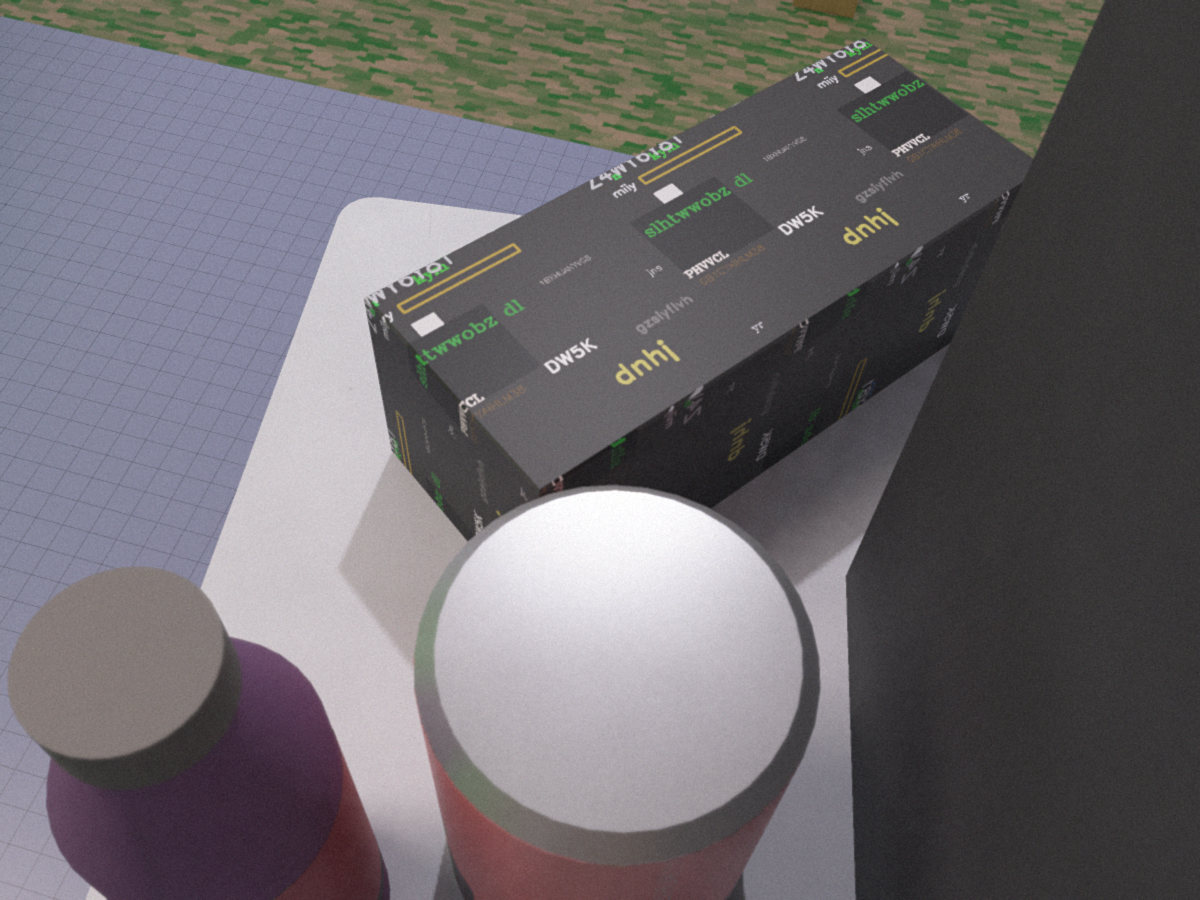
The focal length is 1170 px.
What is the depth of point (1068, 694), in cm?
17.4
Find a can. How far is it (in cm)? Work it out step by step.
Pixel: (612, 698)
Edge pixels: (414, 692), (819, 692)
Apparent size = 819 − 414 = 405 px
Actual size ≈ 7.2 cm
Distance = focal length × actual size / apparent size = 1170 × 7.2 / 405 = 20.8 cm
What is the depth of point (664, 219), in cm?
32.6
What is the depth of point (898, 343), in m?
0.365
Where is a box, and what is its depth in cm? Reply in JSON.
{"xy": [698, 297], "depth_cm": 31.0}
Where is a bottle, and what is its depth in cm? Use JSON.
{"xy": [185, 751], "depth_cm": 17.0}
